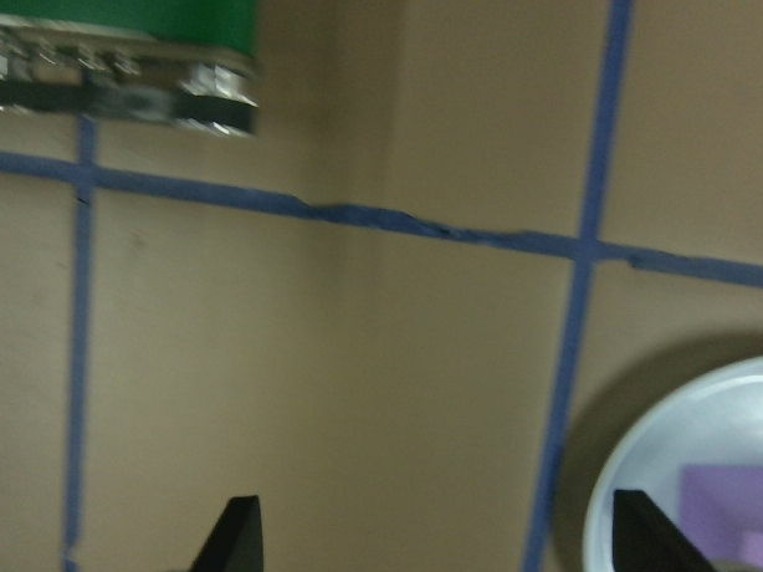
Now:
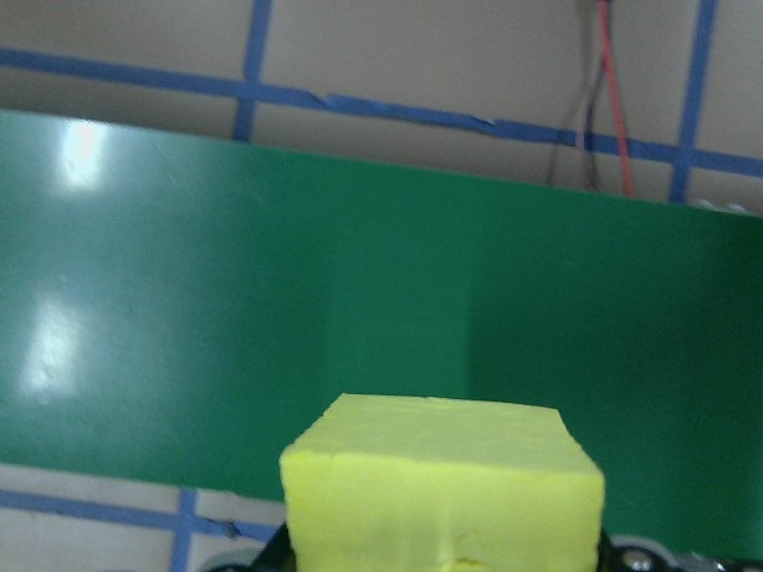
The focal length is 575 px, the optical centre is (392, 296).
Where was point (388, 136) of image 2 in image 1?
out of view
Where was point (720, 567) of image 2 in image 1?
on the gripper
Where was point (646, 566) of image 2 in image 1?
on the gripper
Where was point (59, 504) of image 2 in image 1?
out of view
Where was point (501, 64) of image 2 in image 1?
out of view
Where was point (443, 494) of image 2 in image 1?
out of view
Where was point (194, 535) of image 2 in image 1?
out of view
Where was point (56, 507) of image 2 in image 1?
out of view
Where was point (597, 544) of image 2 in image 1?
on the gripper
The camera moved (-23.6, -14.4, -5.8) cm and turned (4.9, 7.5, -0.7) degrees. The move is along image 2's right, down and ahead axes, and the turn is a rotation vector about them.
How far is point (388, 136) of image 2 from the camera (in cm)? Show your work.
In image 1: out of view, so can't triangulate
Depth by eye ≈ 31.7 cm
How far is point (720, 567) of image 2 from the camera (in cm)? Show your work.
In image 1: it moves with the camera, so can't triangulate
Depth by eye ≈ 10.5 cm
